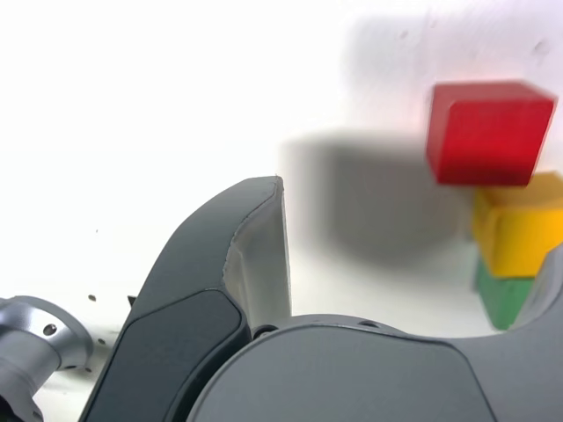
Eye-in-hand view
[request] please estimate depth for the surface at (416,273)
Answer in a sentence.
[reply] Along the camera's viewing axis, the surface at (416,273) is 239 mm out.
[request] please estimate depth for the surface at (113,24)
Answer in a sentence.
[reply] Along the camera's viewing axis, the surface at (113,24) is 195 mm out.
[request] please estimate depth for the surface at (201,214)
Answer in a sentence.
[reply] Along the camera's viewing axis, the surface at (201,214) is 97 mm out.
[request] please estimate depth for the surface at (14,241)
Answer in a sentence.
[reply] Along the camera's viewing axis, the surface at (14,241) is 310 mm out.
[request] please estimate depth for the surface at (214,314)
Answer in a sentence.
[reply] Along the camera's viewing axis, the surface at (214,314) is 69 mm out.
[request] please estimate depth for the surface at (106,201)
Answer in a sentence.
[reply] Along the camera's viewing axis, the surface at (106,201) is 264 mm out.
